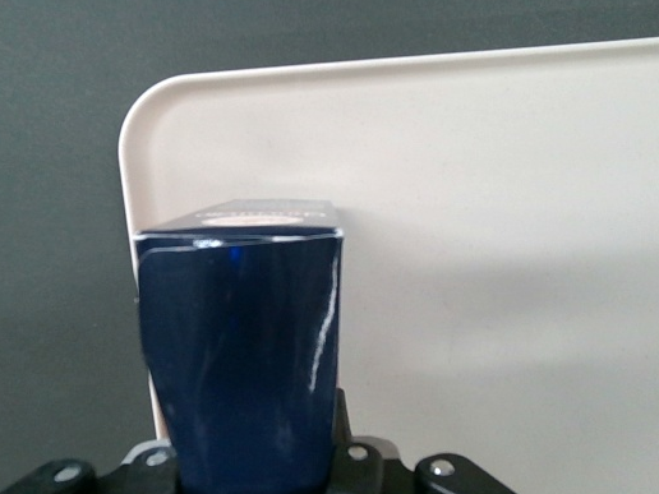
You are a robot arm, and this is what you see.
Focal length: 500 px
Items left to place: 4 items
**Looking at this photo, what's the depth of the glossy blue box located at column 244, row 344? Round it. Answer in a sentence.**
The distance between the lens and the glossy blue box located at column 244, row 344 is 4 inches.

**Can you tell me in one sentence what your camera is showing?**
A glossy dark blue box is held upright between black gripper fingers, in front of a pale, round-cornered tray on a dark grey surface.

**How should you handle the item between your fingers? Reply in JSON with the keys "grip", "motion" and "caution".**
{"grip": "firm but gentle, on opposite sides", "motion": "slow and steady, keeping it upright", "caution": "the surface is glossy and may slip, and squeezing too hard could dent it"}

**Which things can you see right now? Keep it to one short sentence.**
I can see a shiny navy box, an off-white tray, a dark grey surface and parts of a black gripper.

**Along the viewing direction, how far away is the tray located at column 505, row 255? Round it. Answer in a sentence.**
The camera depth at the tray located at column 505, row 255 is 10 inches.

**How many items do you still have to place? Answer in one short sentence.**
I have 4 items left to place.

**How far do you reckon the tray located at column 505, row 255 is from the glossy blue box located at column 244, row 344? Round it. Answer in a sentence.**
The actual distance between the tray located at column 505, row 255 and the glossy blue box located at column 244, row 344 is close to 7 inches.

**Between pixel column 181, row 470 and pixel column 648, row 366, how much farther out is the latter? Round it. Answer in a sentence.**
The depth of pixel column 648, row 366 exceeds that of pixel column 181, row 470 by 6 inches.

